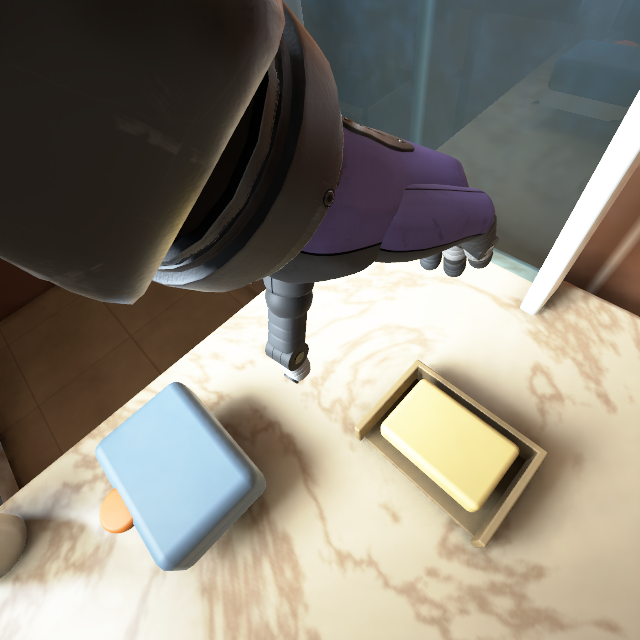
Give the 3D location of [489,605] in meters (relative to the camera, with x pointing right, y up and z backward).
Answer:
(0.137, -0.230, -0.290)

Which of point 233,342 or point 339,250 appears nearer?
point 339,250

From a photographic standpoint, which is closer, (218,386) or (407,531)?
(407,531)

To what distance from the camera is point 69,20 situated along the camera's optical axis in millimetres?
34

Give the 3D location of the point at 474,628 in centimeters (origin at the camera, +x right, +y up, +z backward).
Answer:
(12.2, -24.4, -28.3)

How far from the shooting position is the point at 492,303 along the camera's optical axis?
0.445 metres

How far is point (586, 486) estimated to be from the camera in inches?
12.81

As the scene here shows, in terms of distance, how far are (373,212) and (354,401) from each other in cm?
33.0

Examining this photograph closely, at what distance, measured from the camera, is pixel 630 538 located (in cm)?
30.1

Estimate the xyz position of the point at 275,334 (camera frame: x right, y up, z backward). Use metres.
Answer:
(-0.022, -0.007, -0.177)

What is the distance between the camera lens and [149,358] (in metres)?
1.565

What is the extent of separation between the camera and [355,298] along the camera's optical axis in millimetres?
478

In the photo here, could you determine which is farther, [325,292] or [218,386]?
[325,292]

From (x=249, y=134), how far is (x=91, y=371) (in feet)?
5.960

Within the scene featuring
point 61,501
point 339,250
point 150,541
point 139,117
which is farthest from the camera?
point 61,501

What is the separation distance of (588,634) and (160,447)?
372 millimetres

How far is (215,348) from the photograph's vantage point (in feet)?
1.524

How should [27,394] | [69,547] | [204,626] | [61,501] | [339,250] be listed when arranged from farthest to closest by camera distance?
1. [27,394]
2. [61,501]
3. [69,547]
4. [204,626]
5. [339,250]

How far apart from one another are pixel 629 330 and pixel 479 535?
29.2 centimetres

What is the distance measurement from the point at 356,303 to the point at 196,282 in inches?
15.90

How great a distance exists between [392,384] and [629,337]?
26.6 cm

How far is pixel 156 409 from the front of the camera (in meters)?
0.344

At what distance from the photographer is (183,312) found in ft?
5.523
